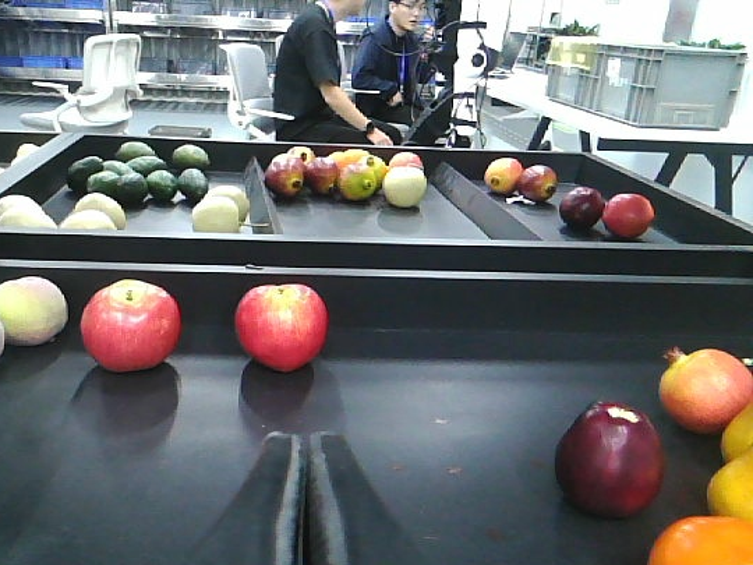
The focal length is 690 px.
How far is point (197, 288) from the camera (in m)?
0.815
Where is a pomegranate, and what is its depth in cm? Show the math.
Position in the image: (704, 384)
Opposite edges: (704, 433), (707, 349)
Span in the image = sqrt((707 - 704)**2 + (433 - 349)**2) = 84 px
True span ~ 7.8 cm
Distance = focal length * true span / span in the image = 690 * 7.8 / 84 = 64.1 cm
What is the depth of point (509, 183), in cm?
148.3
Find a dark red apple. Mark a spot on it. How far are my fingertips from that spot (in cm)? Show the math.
Where the fingertips would meet: pixel (304, 486), depth ~ 12.0 cm
Dark red apple: pixel (608, 459), depth ~ 50.7 cm
Forward = object depth - fingertip depth = 50.7 - 12.0 = 38.7 cm
Right of the fingertips ~ 22.2 cm
Down from the fingertips ~ 7.6 cm
Distance = sqrt(forward**2 + right**2 + down**2) = sqrt(38.7**2 + 22.2**2 + 7.6**2) = 45.3 cm
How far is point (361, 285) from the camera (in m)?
0.829
